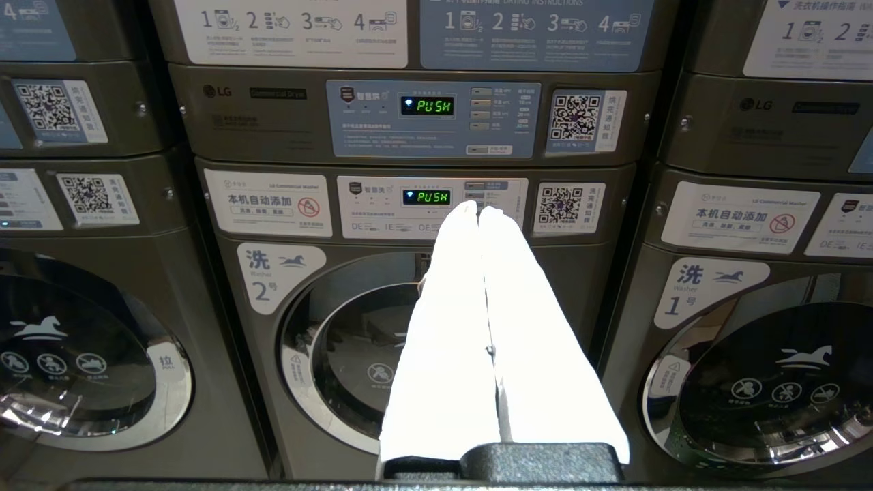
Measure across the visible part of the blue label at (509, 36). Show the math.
Real span ≈ 28.2 cm
Edges: (421, 36), (646, 36)
Apparent span = 646 - 421 = 225 px
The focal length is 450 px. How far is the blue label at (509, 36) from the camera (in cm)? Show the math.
Depth = focal length · real span / apparent span = 450 · 28.2 / 225 = 56.4 cm
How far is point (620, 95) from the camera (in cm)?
60.2
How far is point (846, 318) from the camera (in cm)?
76.2
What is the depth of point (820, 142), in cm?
59.4
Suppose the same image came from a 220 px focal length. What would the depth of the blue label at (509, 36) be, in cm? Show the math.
Depth = focal length · real span / apparent span = 220 · 28.2 / 225 = 27.6 cm
